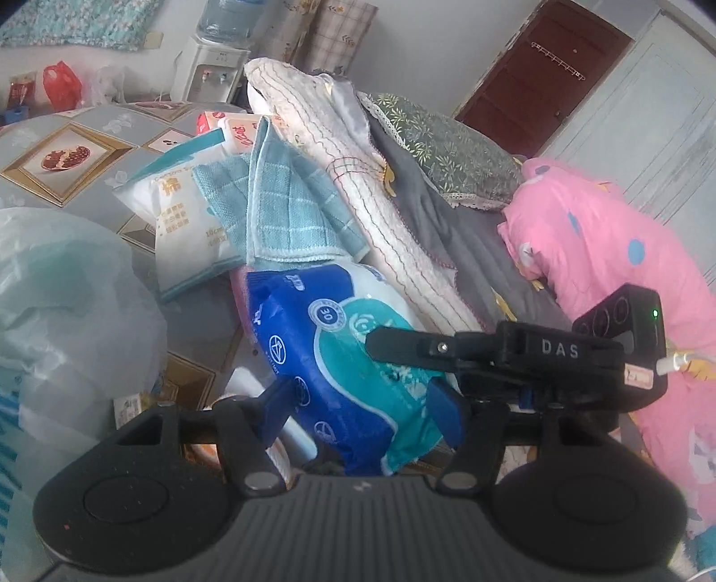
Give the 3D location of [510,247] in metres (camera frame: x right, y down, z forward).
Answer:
(0.252, -0.107, 0.532)

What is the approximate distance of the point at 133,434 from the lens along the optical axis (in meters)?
0.071

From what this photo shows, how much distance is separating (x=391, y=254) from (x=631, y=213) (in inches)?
22.46

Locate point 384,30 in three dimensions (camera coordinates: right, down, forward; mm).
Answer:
(121, -1602, 1422)

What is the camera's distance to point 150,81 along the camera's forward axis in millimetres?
1087

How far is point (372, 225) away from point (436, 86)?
238.7 cm

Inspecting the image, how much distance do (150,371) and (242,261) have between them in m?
0.118

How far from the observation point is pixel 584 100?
1.646 metres

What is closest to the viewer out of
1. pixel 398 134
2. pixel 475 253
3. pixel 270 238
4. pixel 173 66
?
pixel 270 238

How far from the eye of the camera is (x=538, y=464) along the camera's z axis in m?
0.062

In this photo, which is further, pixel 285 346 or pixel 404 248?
pixel 404 248

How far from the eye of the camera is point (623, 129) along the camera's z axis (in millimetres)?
1506

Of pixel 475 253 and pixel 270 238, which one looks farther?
pixel 475 253

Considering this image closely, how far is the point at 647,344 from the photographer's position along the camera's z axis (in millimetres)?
158

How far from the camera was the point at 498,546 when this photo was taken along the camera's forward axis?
4.2 cm

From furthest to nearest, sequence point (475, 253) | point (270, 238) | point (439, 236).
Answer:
point (475, 253) > point (439, 236) > point (270, 238)

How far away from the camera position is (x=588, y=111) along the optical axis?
5.442 feet

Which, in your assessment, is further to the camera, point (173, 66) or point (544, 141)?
point (544, 141)

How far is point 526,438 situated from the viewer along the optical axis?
8.7 centimetres

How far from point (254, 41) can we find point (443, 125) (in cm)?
118.0

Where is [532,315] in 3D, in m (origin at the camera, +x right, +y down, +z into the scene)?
(0.241, 0.008, 0.435)

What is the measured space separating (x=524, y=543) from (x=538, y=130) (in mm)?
2701

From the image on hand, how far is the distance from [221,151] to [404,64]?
207.6 cm
